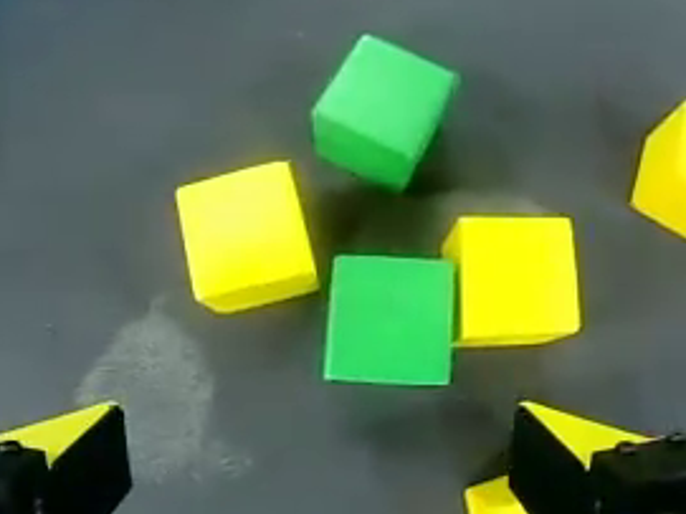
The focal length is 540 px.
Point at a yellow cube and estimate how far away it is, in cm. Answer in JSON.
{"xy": [246, 236], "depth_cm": 12.8}
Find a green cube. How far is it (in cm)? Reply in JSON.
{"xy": [380, 110], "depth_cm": 13.8}
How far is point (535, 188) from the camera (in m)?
0.16
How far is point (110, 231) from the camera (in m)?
0.16
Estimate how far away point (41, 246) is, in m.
0.16
